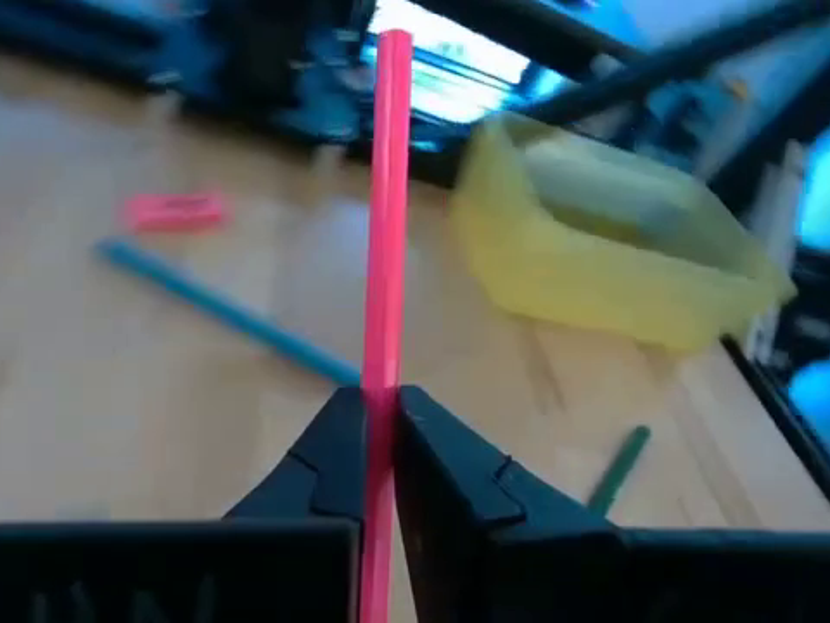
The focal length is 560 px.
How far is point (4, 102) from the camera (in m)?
0.301
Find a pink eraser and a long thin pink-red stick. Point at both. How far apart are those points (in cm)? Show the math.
Pink eraser: pixel (175, 211), depth ~ 28.1 cm
Long thin pink-red stick: pixel (383, 260), depth ~ 11.3 cm
Difference in the image plane ~ 9.9 cm
Depth difference = 28.1 - 11.3 = 16.8 cm
Total distance = sqrt(difference in the image plane**2 + depth difference**2) = sqrt(9.9**2 + 16.8**2) = 19.5 cm
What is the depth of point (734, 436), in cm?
32.1
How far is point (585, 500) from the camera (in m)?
0.249
